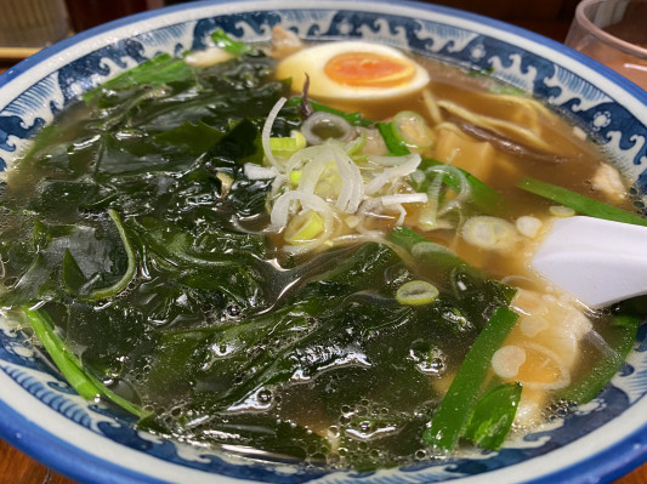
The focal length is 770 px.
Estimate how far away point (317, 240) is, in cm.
20.9
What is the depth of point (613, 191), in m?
0.229
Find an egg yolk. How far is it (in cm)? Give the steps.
Pixel: (369, 69)
Edges: (324, 67), (414, 72)
Size in pixels = √((414 − 324)² + (72 − 67)²) = 90 px
Real size ≈ 3.3 cm
Depth = focal length × real size ÷ size in pixels = 770 × 3.3 ÷ 90 = 28.2 cm
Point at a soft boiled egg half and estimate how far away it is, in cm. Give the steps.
Pixel: (353, 72)
Edges: (277, 68), (427, 75)
Size in pixels = √((427 − 277)² + (75 − 68)²) = 150 px
Real size ≈ 5.5 cm
Depth = focal length × real size ÷ size in pixels = 770 × 5.5 ÷ 150 = 28.2 cm
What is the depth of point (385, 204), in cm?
21.9
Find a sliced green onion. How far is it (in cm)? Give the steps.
Pixel: (469, 382)
Edges: (435, 447), (506, 308)
Size in pixels = √((506 − 435)² + (447 − 308)²) = 156 px
Real size ≈ 3.5 cm
Depth = focal length × real size ÷ size in pixels = 770 × 3.5 ÷ 156 = 17.3 cm
